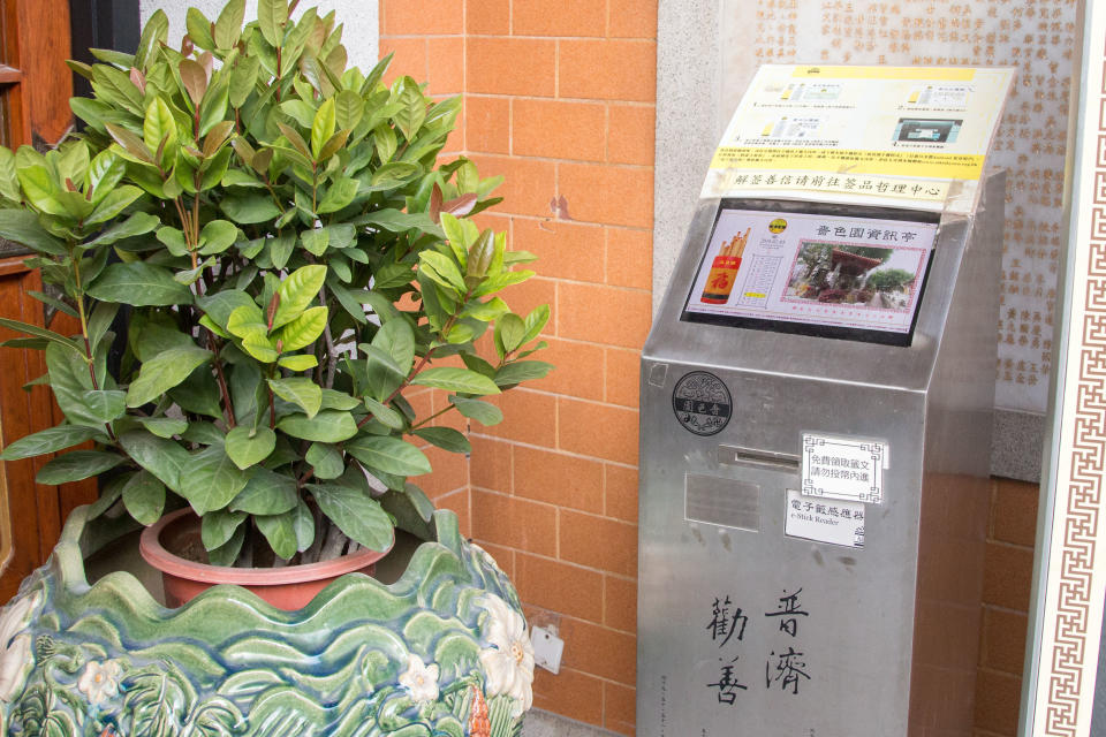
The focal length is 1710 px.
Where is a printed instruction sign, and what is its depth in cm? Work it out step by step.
Location: (863, 134)
Edges: (718, 147), (997, 122)
Size in pixels = √((997 - 718)² + (147 - 122)²) = 280 px
True size ≈ 46.4 cm
Depth = focal length × true size / size in pixels = 1710 × 46.4 / 280 = 283.4 cm
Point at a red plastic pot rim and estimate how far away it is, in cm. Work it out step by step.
Location: (244, 575)
Edges: (141, 552), (383, 556)
Size in pixels = √((383 - 141)² + (556 - 552)²) = 242 px
True size ≈ 33.8 cm
Depth = focal length × true size / size in pixels = 1710 × 33.8 / 242 = 238.8 cm
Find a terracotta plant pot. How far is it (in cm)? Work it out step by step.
Location: (249, 578)
Edges: (138, 548), (371, 574)
Size in pixels = √((371 - 138)² + (574 - 548)²) = 234 px
True size ≈ 32.9 cm
Depth = focal length × true size / size in pixels = 1710 × 32.9 / 234 = 240.4 cm
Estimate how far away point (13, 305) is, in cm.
291.4
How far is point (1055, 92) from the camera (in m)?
3.012
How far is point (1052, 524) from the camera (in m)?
2.592
